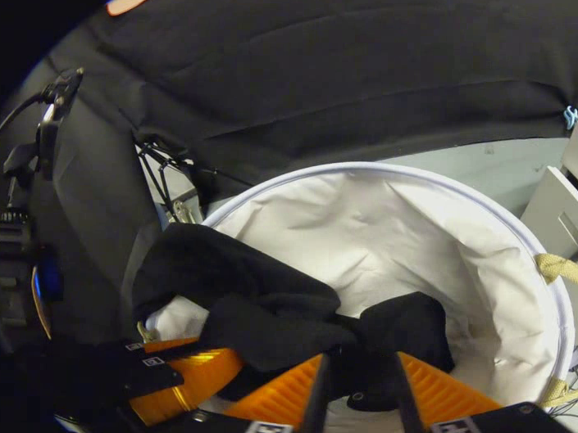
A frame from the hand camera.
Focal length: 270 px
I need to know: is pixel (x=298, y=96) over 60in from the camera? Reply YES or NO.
NO
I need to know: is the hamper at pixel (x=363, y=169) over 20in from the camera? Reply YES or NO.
NO
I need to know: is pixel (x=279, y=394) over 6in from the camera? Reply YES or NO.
NO
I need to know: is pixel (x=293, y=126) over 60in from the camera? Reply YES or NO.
NO
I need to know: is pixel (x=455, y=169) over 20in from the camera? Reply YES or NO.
YES
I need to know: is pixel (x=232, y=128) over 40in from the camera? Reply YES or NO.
NO
